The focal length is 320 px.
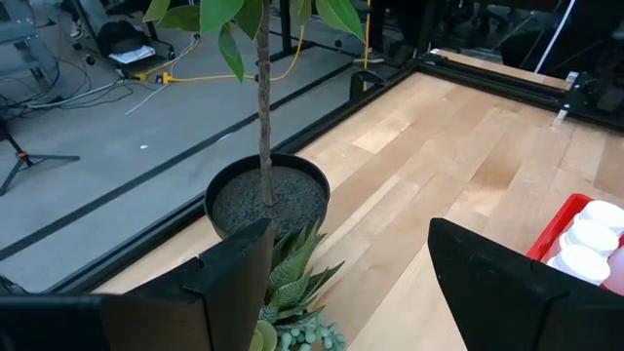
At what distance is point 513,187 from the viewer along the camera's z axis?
0.46m

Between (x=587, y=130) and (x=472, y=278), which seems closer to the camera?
(x=472, y=278)

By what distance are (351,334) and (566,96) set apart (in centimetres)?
66.0

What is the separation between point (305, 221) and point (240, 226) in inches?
2.43

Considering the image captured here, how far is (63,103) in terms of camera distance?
2687 mm

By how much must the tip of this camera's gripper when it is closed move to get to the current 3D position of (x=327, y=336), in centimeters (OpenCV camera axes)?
(0.0, 10.9, 14.6)

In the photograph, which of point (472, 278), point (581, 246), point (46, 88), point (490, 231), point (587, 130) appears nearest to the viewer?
point (472, 278)

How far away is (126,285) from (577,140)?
72.6 cm

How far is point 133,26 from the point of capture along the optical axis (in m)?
3.28

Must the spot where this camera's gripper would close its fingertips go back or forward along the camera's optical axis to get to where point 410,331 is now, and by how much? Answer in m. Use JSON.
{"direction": "forward", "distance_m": 0.190}

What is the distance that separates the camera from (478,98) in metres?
0.67

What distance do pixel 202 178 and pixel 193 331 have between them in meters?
2.00

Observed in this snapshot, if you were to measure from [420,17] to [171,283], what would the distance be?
290.2 centimetres

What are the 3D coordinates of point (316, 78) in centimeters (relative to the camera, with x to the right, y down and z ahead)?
(1.3, -98.3, 306.6)

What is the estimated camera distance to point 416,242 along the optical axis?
1.251 feet

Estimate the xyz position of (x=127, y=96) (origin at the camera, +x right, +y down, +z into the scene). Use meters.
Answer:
(-1.690, -0.752, 2.816)

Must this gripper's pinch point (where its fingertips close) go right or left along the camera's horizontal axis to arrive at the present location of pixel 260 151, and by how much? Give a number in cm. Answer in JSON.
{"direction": "left", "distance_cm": 5.8}

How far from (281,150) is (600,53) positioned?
95.2 cm

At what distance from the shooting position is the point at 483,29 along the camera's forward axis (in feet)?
10.44

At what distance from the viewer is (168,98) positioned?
2.77 m

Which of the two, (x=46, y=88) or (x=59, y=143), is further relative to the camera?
(x=46, y=88)

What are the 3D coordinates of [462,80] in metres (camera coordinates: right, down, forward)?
(0.340, -0.228, 0.722)

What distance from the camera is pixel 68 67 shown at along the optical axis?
3218mm

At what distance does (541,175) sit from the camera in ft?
1.57

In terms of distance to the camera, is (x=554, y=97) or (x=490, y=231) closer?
(x=490, y=231)

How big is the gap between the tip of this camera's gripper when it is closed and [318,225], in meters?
0.17

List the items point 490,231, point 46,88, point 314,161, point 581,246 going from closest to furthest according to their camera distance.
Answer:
point 581,246 < point 490,231 < point 314,161 < point 46,88
